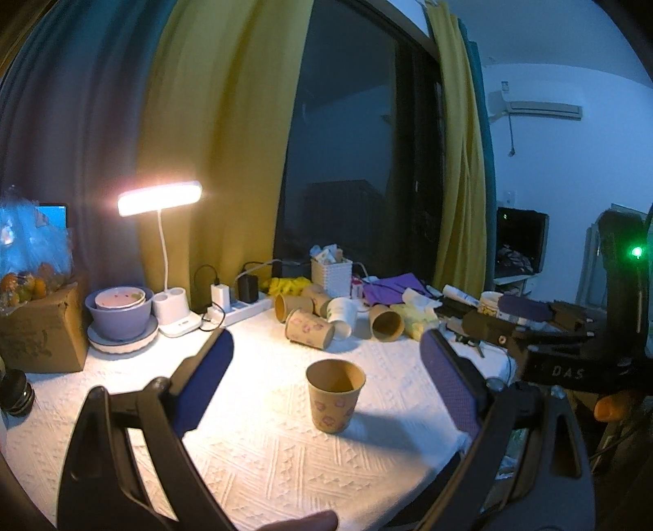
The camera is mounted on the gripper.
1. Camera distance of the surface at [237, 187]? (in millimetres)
I'd estimate 560 mm.
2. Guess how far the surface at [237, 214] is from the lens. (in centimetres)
The surface at [237, 214] sits about 58.1 cm away.
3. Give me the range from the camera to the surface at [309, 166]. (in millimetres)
Depth: 869 mm.
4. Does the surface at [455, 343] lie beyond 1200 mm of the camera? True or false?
False
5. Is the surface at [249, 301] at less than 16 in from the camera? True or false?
False
